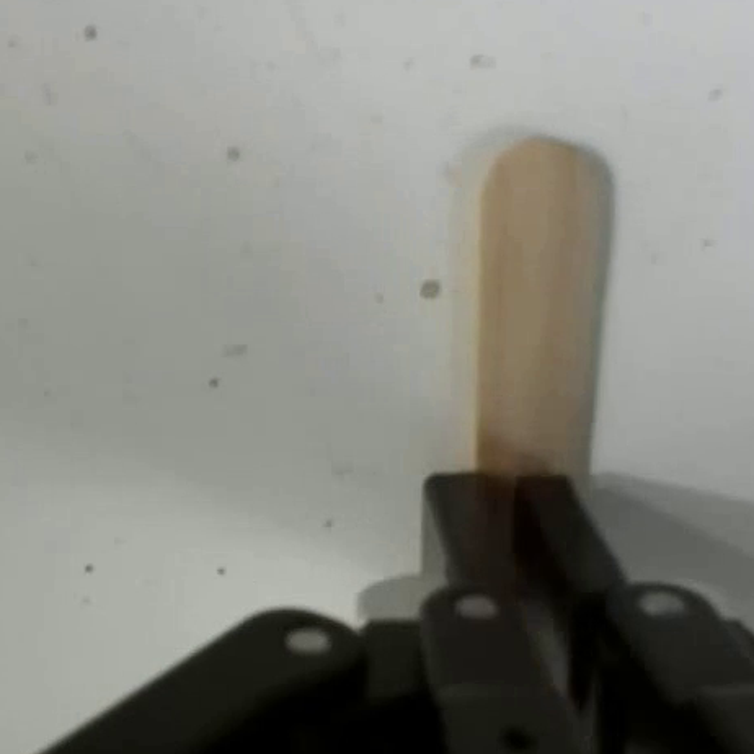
At what distance from the camera does the pale tan wooden fork appear? Tell me briefly. Answer: It's roughly 157 millimetres from the lens.
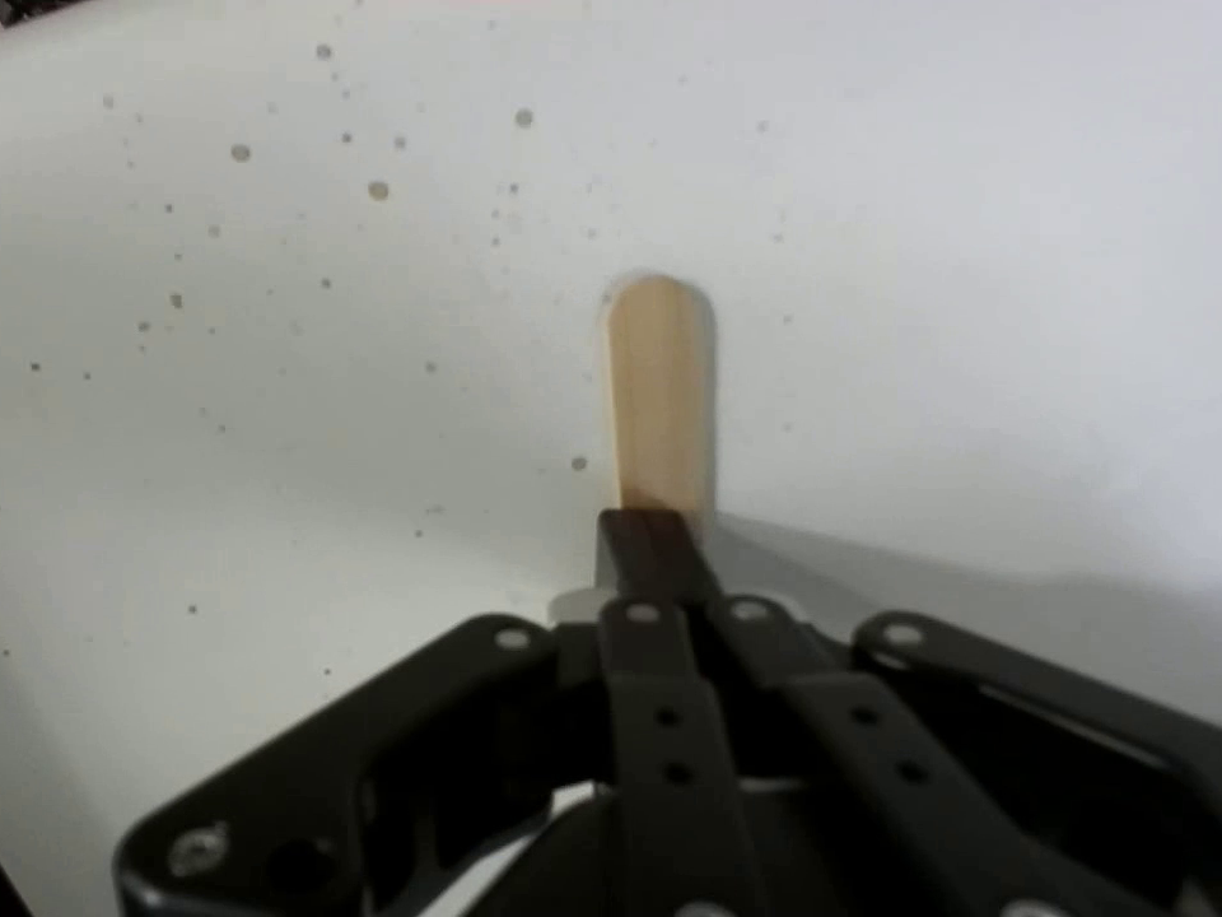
At what distance from the camera does the fork appear? Tell me briefly. Answer: It's roughly 157 millimetres from the lens.
